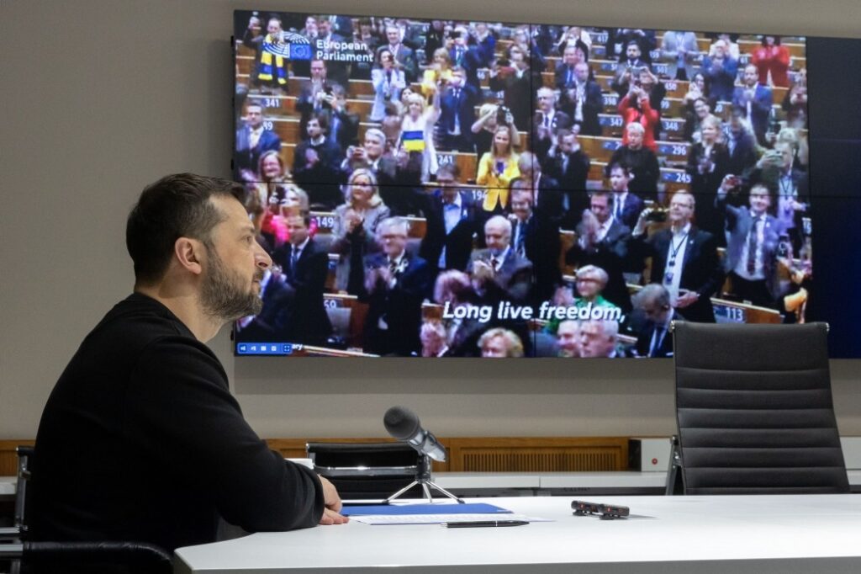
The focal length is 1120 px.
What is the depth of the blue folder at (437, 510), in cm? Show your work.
Opposite edges: (342, 510), (503, 508)
Real size parallel to the image plane ≈ 31.7 cm
Size in pixels = sqrt((503 - 342)^2 + (510 - 508)^2) = 161 px
Distance from the camera = focal length * real size / size in pixels = 1120 * 31.7 / 161 = 220.5 cm
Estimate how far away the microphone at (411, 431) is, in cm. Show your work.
Opposite edges: (384, 413), (446, 452)
Real size parallel to the image plane ≈ 14.6 cm
Size in pixels = sqrt((446 - 384)^2 + (452 - 413)^2) = 73 px
Distance from the camera = focal length * real size / size in pixels = 1120 * 14.6 / 73 = 224.0 cm
